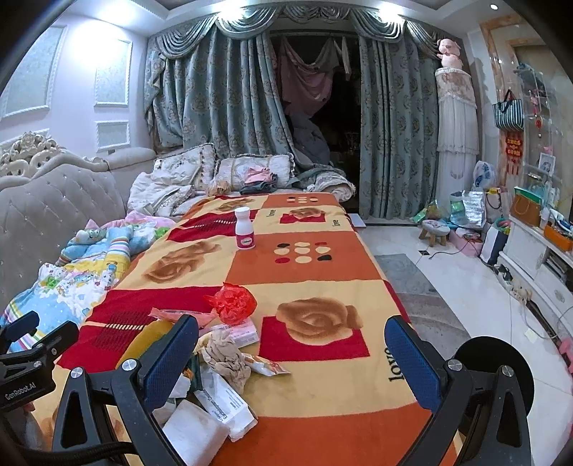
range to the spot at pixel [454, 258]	139cm
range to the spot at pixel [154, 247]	60cm
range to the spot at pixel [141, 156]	161cm
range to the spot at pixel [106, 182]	113cm
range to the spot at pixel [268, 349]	29cm
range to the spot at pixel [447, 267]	129cm
